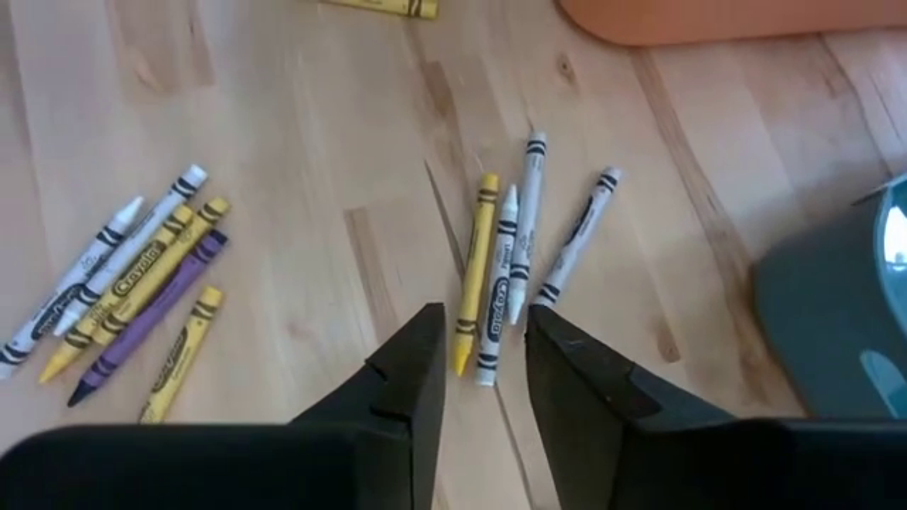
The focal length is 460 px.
I need to center on the purple crayon at <206, 250>. Shift left or right?

Left

Along the gripper's pointing direction, how far is the fingertip plane from the teal bin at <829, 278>, in millimeters? No need to be exact.

54 millimeters

In this wrist-cam shot, is the teal bin right of the fingers? Answer yes or no.

Yes

How far ahead along the tool axis is the purple crayon at <206, 250> from the TCP, in millimeters? No need to be exact.

95 millimeters

Quick one: lateral offset from the jaws to the yellow crayon at <468, 319>, in millimeters? No need to be exact.

3 millimeters to the left

Could you estimate how far the yellow crayon at <468, 319> is from the camera, in millimeters? No need to be exact.

202 millimeters

